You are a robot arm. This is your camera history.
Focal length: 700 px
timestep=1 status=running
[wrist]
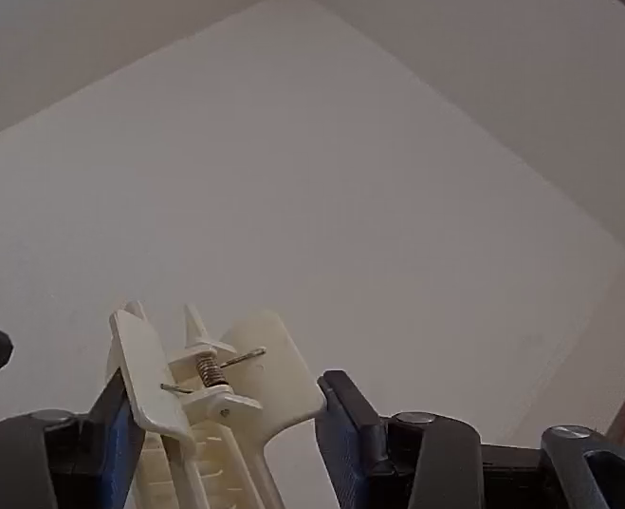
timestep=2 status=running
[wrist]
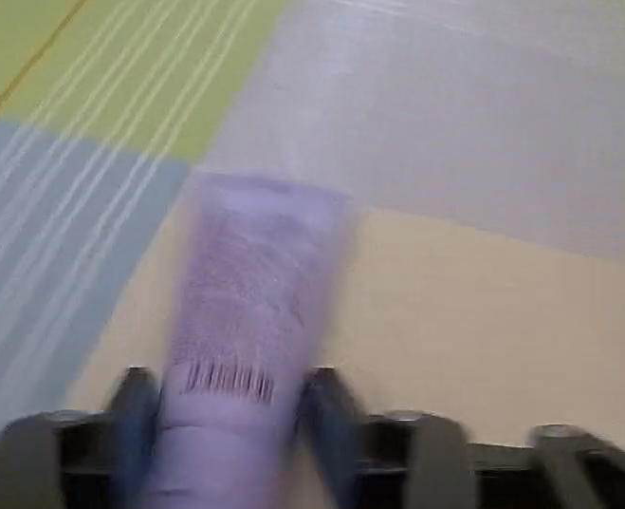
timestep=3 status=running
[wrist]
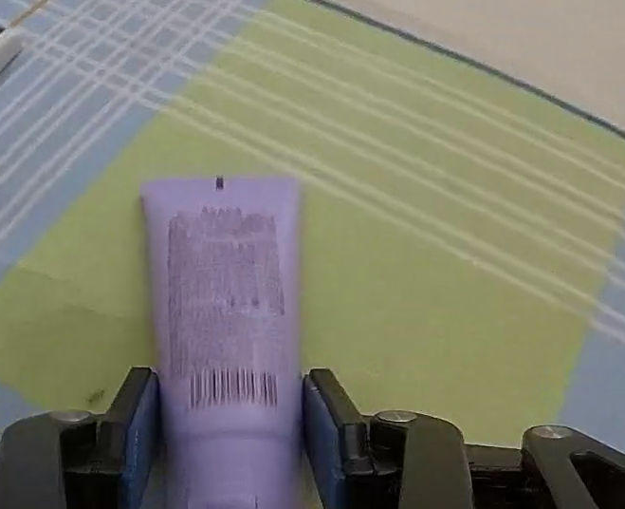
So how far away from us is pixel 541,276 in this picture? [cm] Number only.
19.8
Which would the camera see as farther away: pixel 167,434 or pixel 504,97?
pixel 504,97
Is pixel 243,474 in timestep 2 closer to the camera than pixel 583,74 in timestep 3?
Yes
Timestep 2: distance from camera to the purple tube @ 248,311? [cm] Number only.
14.4
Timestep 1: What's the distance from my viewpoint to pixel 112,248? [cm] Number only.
26.6
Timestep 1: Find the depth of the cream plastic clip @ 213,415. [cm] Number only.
12.8
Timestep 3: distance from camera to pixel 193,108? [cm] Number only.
22.0
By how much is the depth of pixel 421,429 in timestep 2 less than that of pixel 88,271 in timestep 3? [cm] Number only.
8.9
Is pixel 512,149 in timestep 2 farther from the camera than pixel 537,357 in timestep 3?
Yes
